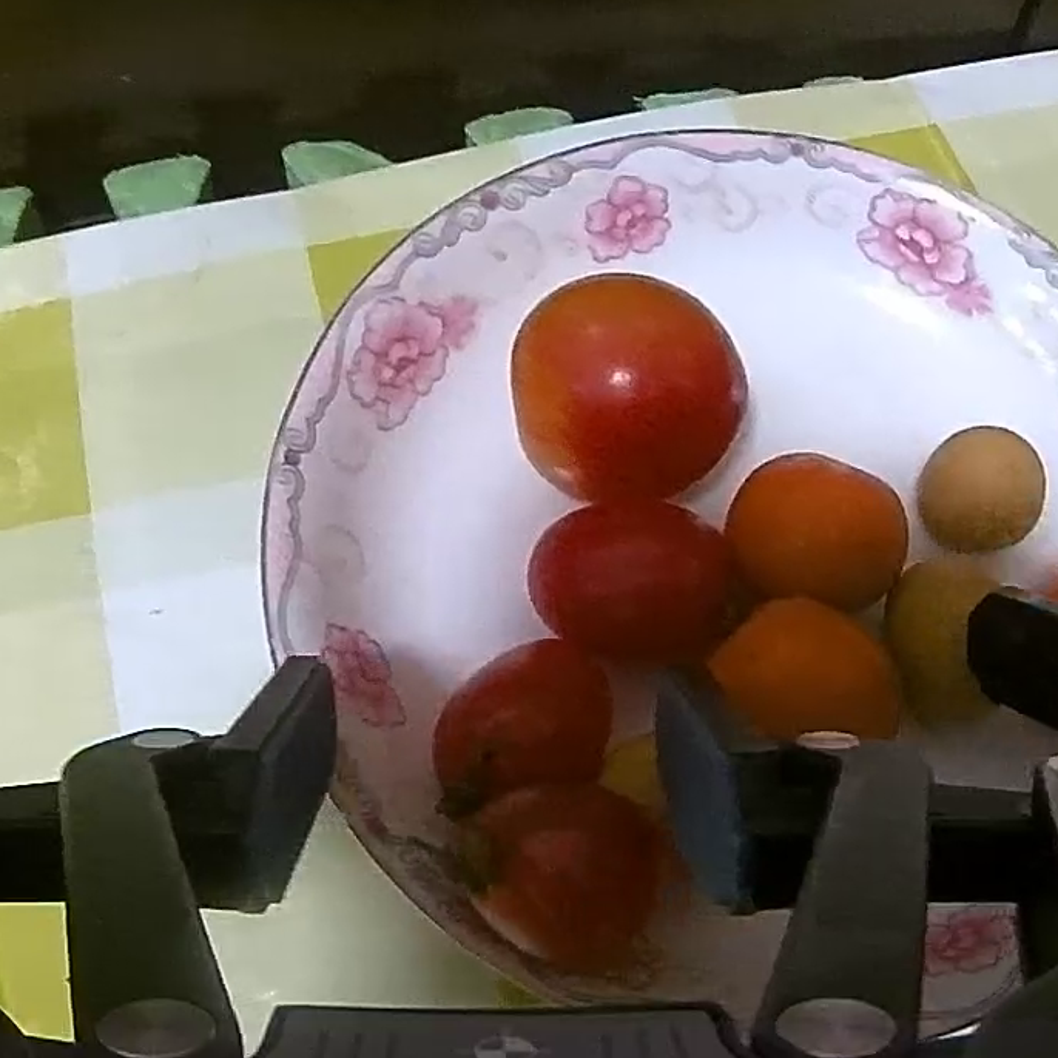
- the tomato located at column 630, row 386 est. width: 4.2 cm
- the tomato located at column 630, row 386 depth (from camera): 19.5 cm
